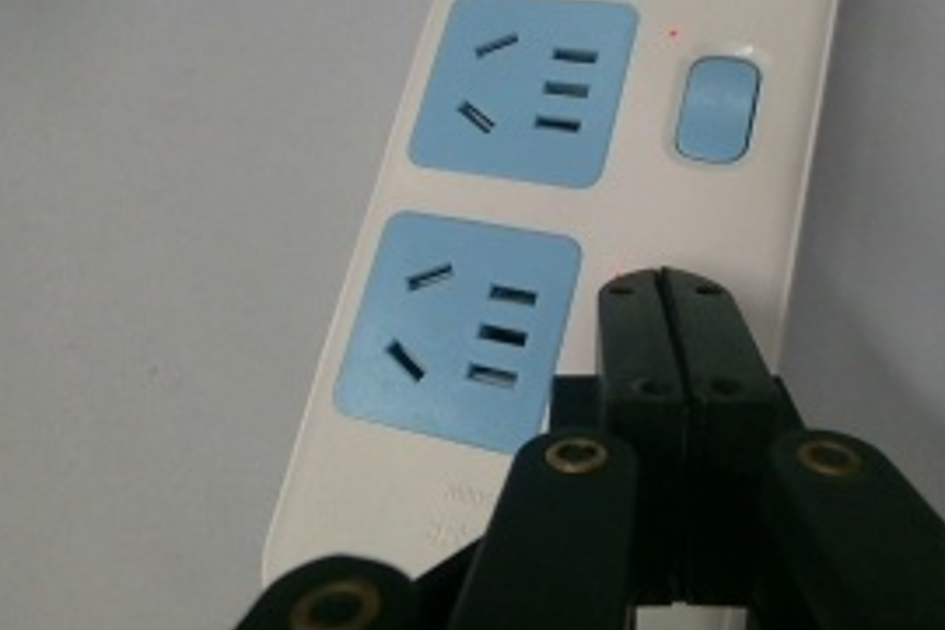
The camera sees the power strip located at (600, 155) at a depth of 12.0cm.
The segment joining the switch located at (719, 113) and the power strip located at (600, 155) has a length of 2.0cm.
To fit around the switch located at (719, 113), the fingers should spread 1.1cm.
